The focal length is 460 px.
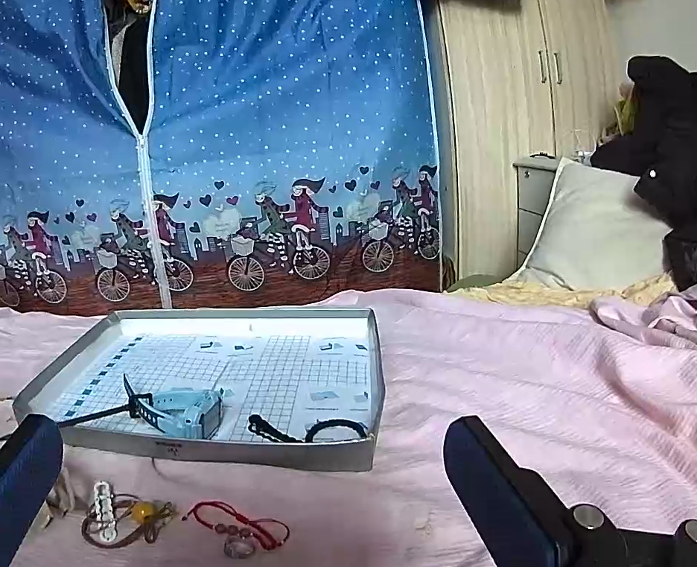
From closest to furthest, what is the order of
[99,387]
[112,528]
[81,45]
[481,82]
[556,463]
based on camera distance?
[112,528] → [556,463] → [99,387] → [81,45] → [481,82]

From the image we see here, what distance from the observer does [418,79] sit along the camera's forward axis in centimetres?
114.8

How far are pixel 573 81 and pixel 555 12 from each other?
9.05 inches

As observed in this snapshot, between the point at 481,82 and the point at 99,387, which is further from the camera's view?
the point at 481,82

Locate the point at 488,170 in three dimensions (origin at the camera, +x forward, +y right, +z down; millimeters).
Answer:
(1292, 424, -327)

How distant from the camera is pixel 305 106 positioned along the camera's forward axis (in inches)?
42.28

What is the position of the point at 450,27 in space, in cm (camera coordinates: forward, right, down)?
(115.2, 32.6, -72.4)

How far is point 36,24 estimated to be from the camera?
2.843 ft

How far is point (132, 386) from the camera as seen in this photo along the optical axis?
17.54 inches

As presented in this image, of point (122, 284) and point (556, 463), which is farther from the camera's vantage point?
point (122, 284)

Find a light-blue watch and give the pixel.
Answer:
(187, 404)

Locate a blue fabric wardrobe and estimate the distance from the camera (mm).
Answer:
(261, 106), 1056 mm

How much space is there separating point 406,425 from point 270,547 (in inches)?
6.56

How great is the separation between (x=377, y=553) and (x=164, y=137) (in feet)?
3.494

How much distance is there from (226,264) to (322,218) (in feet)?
0.907

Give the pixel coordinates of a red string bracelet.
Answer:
(239, 519)

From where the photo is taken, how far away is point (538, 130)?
1274 mm

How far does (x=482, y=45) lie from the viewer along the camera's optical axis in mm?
1176

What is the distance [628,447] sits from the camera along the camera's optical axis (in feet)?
0.980

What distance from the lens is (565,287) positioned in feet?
2.550

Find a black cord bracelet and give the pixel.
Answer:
[336,430]
